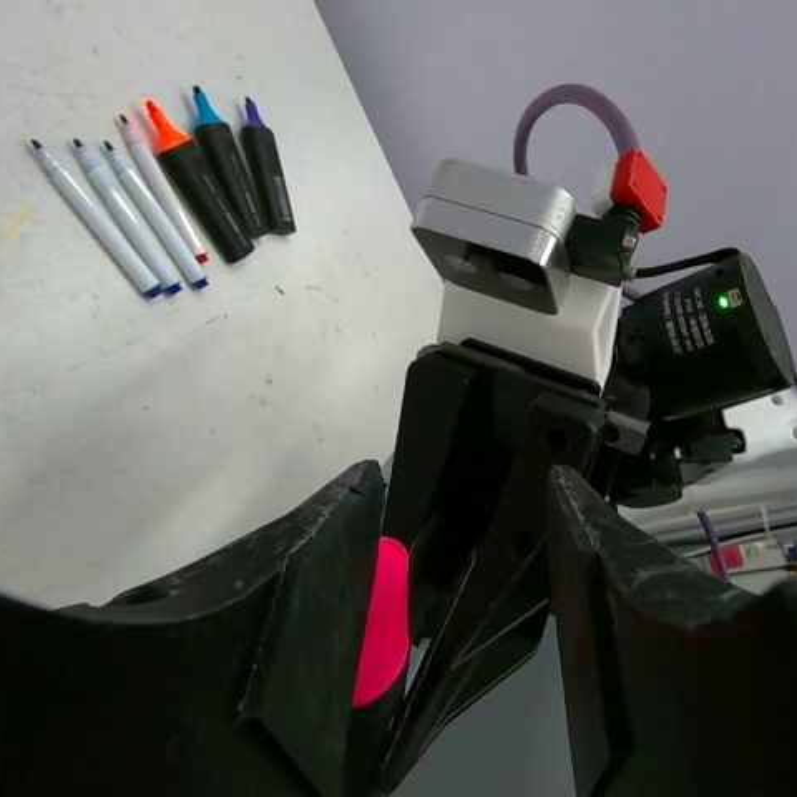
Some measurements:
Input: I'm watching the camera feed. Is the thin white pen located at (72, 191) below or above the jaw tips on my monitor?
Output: above
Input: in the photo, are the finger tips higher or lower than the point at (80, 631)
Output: higher
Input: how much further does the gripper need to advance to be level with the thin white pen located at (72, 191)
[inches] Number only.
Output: 7.7
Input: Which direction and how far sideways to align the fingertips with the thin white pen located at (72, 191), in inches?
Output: left: 7.8
